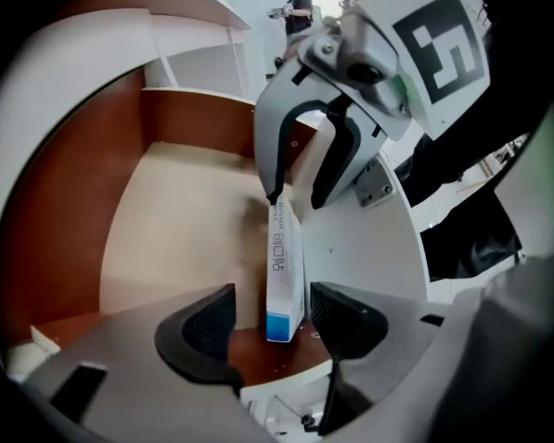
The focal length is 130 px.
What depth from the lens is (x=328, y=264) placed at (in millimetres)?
154

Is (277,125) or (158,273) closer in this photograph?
(277,125)

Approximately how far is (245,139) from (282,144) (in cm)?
15.7

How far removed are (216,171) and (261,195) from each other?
9.3 cm

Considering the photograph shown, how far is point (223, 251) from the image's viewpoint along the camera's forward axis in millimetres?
178

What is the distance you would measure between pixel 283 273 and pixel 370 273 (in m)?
0.08

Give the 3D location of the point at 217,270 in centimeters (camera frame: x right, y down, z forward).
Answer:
(-7.9, 6.6, 16.5)

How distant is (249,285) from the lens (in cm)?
17.3

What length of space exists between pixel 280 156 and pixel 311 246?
13.1cm

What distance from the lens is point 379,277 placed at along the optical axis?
9.6cm

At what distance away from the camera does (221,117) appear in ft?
0.57

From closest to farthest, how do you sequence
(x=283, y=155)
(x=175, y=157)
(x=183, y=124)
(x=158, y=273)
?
(x=283, y=155) < (x=158, y=273) < (x=183, y=124) < (x=175, y=157)

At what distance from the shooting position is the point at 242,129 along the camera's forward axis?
198 mm

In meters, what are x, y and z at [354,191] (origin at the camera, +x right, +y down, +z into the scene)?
(0.084, -0.033, 0.133)

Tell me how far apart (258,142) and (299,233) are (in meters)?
0.14

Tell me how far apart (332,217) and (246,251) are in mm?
127

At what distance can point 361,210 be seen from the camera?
12.5 cm

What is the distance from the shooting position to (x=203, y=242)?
171 millimetres

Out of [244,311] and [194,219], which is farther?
[194,219]

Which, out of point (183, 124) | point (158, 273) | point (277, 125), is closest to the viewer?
point (277, 125)

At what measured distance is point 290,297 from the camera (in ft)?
0.37

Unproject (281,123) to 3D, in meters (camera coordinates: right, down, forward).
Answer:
(0.003, -0.071, 0.085)

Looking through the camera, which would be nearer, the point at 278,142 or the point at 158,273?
the point at 278,142
